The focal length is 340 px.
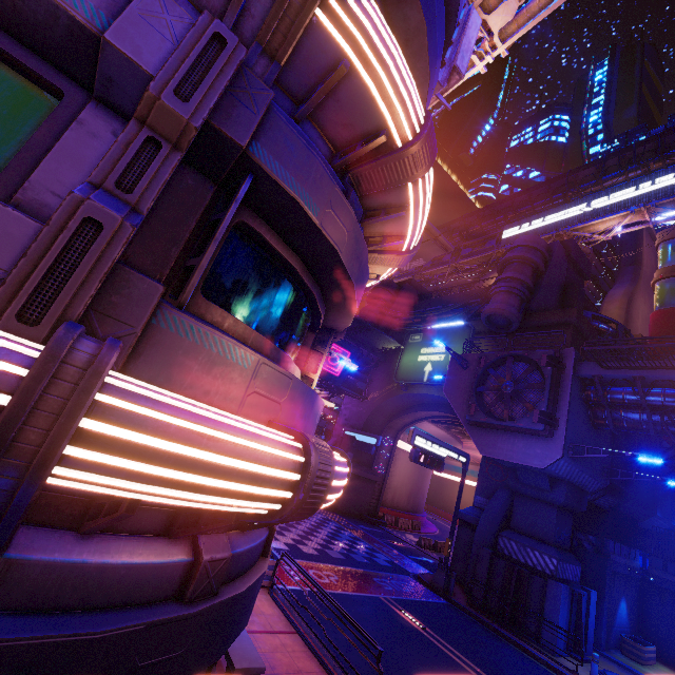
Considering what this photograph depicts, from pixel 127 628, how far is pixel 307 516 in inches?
63.3

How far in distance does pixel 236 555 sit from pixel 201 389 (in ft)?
7.31

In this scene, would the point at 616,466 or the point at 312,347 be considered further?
the point at 616,466

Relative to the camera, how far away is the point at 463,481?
19922 mm

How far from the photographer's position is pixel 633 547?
2103 cm

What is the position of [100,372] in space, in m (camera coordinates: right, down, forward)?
(-1.39, 0.21, 1.98)

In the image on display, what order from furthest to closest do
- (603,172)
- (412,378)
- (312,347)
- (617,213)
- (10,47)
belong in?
1. (603,172)
2. (617,213)
3. (412,378)
4. (312,347)
5. (10,47)

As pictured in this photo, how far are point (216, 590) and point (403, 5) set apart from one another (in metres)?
8.66

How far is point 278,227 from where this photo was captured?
160 inches

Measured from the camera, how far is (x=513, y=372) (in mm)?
18422

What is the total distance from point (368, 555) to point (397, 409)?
52.2ft

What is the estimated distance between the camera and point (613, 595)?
18.4m

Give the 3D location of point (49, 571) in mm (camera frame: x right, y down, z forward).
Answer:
(-2103, 1703, 2461)

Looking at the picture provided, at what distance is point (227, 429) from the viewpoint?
257 cm

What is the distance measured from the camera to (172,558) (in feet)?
10.2

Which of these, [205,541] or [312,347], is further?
[312,347]

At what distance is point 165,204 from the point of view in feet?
10.5

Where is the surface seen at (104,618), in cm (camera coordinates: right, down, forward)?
(-179, 216, 260)

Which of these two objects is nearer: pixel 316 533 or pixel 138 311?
pixel 138 311

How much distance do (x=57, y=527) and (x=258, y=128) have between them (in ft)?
12.8

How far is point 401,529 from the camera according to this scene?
34.3m

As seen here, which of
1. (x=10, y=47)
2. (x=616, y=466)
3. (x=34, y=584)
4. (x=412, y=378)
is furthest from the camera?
(x=412, y=378)

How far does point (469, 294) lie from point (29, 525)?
36685 millimetres
